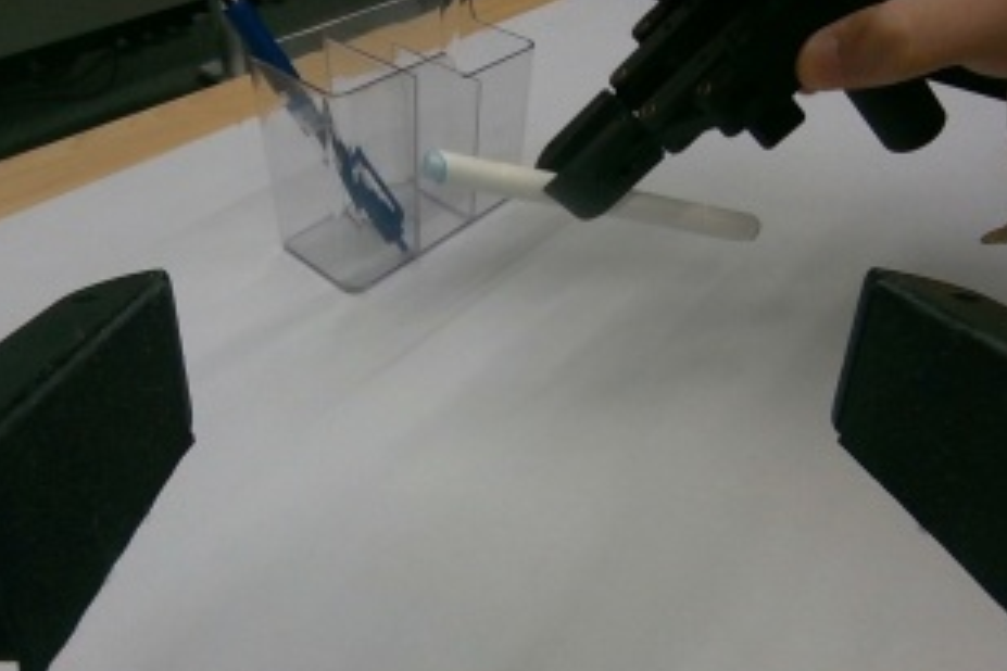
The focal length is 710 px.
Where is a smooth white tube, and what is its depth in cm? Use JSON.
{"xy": [513, 180], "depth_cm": 26.9}
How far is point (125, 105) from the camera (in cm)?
185.1
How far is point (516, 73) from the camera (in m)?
0.34
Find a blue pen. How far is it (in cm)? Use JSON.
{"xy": [373, 200], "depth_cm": 31.5}
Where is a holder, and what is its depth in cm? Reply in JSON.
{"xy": [408, 86], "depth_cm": 29.3}
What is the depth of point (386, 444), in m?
0.28
